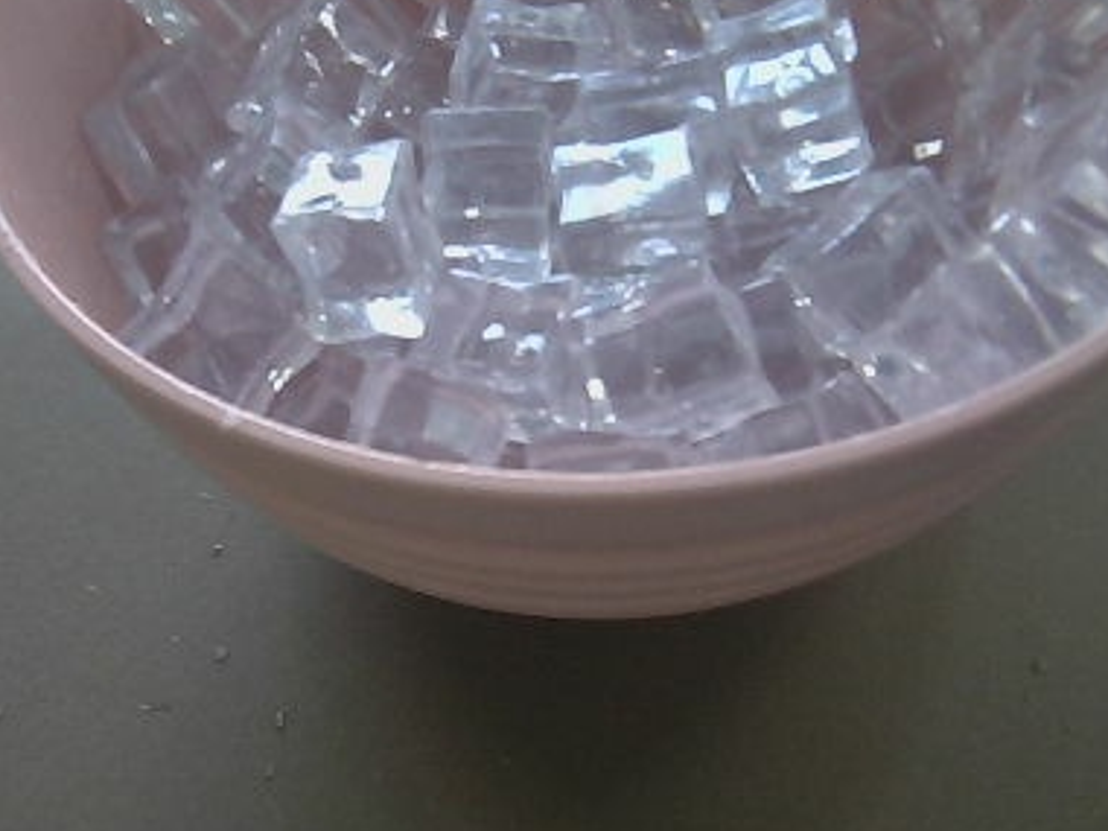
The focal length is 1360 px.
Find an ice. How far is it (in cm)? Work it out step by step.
Pixel: (482, 153)
Endpoints: (424, 195), (549, 195)
Apparent span = 549 - 424 = 125 px
Real span ~ 2.3 cm
Distance = focal length * real span / apparent span = 1360 * 2.3 / 125 = 25.0 cm
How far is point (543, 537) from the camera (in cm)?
16.8
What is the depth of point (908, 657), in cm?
26.3
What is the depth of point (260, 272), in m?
0.232
